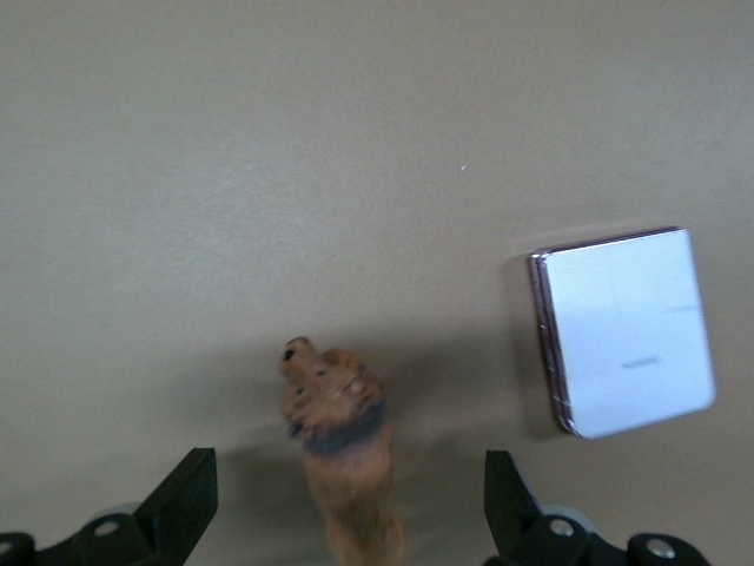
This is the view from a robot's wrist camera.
Question: Pulling the phone located at (x=619, y=303) to centre it in the picture: is the trailing edge its left or right side?
Answer: right

Question: Which is horizontally closer to the image's left edge, the small orange-brown lion statue located at (x=333, y=401) or the phone located at (x=619, y=303)?
Answer: the small orange-brown lion statue

